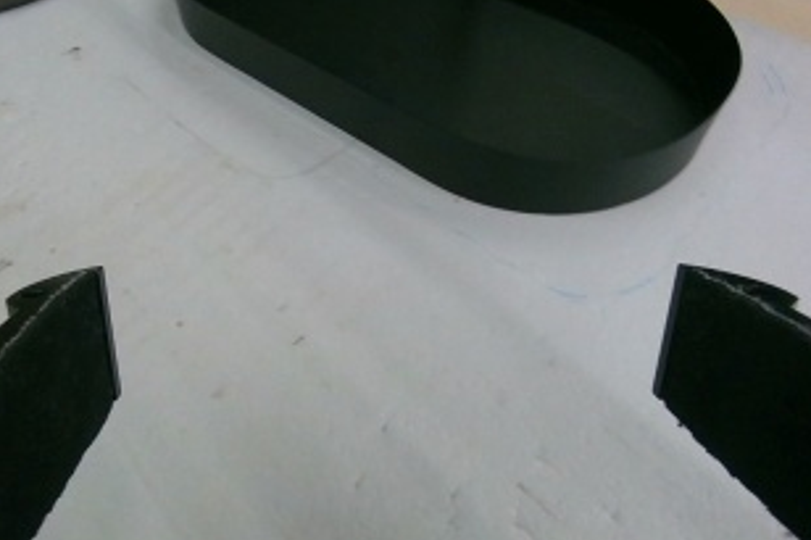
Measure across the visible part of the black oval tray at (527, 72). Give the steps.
True size ≈ 20.1 cm
Edge pixels: (264, 81), (733, 81)
Apparent size = 733 − 264 = 469 px
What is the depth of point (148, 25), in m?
0.32
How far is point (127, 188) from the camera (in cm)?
24.9
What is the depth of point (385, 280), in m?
0.21
